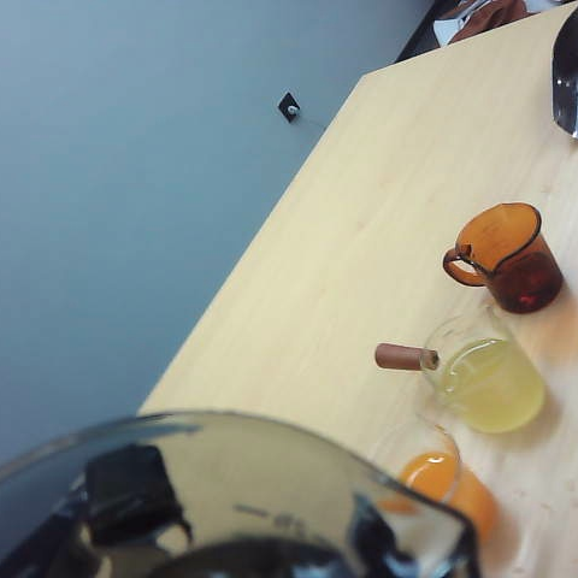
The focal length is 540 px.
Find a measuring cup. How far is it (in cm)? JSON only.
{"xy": [500, 243], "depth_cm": 40.6}
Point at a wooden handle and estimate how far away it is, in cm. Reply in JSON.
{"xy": [390, 355], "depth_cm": 39.4}
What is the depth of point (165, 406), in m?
0.621
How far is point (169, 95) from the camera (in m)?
1.804
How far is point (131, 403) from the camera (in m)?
1.752
